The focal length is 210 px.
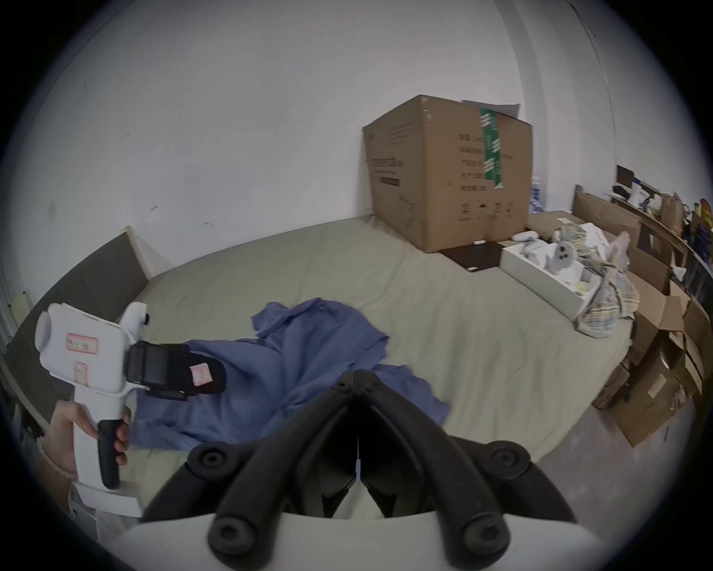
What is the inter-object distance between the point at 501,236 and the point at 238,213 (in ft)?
4.11

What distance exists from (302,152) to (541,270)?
110.2 centimetres

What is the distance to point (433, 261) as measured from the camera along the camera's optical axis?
0.60 metres

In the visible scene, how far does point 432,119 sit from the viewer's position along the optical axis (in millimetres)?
442

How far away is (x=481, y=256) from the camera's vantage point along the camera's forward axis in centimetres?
60.1

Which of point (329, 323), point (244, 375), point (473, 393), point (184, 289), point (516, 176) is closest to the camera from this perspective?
point (473, 393)

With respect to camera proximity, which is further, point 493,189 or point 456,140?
point 493,189

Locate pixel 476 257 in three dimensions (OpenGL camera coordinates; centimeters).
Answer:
(38.1, 8.9, -59.7)

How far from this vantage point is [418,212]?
2.140 feet

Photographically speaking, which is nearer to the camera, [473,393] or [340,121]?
[473,393]

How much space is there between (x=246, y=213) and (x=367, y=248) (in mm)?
718

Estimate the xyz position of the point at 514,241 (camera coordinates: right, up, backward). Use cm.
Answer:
(64.8, 18.3, -69.5)

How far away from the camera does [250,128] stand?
2.523 ft

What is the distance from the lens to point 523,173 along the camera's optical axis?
56.3 centimetres

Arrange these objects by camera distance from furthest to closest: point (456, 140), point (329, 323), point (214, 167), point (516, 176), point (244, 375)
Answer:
point (214, 167) > point (516, 176) > point (456, 140) > point (329, 323) > point (244, 375)

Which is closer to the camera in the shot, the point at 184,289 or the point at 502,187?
the point at 502,187

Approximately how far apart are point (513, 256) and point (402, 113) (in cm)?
55.9

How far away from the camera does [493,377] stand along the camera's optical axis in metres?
0.27

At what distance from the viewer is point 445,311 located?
0.42m

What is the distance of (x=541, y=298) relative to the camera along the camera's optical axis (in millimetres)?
396

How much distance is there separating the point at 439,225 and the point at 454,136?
0.937 ft

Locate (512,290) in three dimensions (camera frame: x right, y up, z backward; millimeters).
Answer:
(398, -12, -442)

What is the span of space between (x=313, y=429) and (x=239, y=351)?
348mm
